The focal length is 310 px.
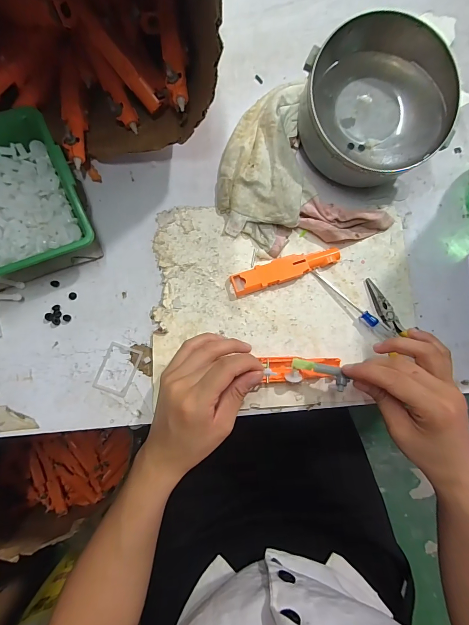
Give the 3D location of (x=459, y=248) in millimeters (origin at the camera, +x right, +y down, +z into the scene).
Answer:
(255, -73, 352)

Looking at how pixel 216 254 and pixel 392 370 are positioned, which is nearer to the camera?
pixel 392 370

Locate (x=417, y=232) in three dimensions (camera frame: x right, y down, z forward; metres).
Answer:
(0.206, -0.091, 0.350)

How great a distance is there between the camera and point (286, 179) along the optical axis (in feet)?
1.036

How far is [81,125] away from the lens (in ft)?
1.012

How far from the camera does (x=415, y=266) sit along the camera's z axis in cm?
34.4

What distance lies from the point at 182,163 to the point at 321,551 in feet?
1.493

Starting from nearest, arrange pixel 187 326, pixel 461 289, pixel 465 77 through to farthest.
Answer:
1. pixel 187 326
2. pixel 461 289
3. pixel 465 77

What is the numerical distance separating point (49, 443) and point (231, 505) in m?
0.527

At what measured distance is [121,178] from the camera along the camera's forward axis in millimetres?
327

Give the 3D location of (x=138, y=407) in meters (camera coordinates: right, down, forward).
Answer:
(-0.090, 0.089, 0.293)

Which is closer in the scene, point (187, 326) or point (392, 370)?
point (392, 370)

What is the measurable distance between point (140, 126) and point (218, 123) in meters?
0.086

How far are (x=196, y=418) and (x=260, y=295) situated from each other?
0.146m

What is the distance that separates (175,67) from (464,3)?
0.399 m

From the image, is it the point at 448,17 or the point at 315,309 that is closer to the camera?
the point at 315,309

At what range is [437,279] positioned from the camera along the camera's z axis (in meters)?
0.342

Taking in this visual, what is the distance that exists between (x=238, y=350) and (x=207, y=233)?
0.427 ft

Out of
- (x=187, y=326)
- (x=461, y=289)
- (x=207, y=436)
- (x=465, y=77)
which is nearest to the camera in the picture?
(x=207, y=436)

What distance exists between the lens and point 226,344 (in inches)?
10.80

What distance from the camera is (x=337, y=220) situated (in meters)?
0.331

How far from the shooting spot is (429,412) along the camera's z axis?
235 mm

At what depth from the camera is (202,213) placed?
1.083 feet
